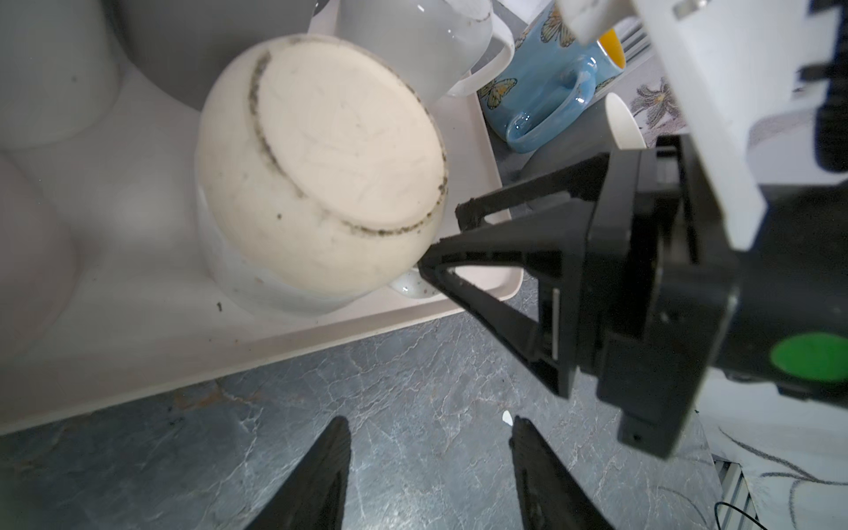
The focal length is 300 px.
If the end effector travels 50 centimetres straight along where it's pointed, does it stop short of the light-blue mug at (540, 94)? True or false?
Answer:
False
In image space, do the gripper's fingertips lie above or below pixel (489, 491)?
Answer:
Above
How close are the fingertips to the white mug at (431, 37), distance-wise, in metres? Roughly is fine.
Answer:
0.18 metres
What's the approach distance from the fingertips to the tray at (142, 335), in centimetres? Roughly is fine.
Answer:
4 centimetres
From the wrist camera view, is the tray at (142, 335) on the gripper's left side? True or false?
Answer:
True
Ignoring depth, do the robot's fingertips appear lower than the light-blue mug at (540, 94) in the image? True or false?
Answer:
True
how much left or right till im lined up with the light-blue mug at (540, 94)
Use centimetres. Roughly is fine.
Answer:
Right 10 centimetres
